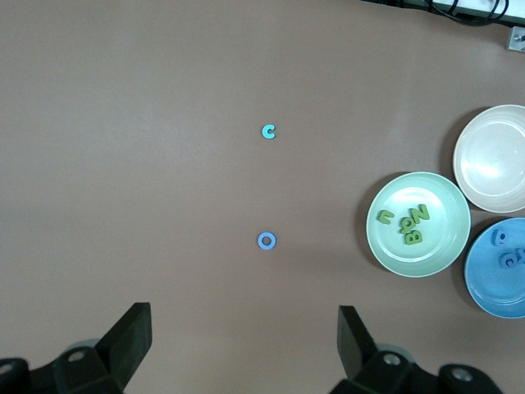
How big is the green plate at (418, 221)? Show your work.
Actual size ≈ 19.6 cm
Edges: (418, 172), (418, 277)
Size in the image = 277 − 172 = 105 px
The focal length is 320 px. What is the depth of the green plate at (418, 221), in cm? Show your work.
Distance = focal length × actual size / size in the image = 320 × 19.6 / 105 = 59.7 cm
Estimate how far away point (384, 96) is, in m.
0.583
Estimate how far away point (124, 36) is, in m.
0.557
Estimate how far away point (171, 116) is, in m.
0.574
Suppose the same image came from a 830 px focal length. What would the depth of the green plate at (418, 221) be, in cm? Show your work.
Distance = focal length × actual size / size in the image = 830 × 19.6 / 105 = 154.9 cm
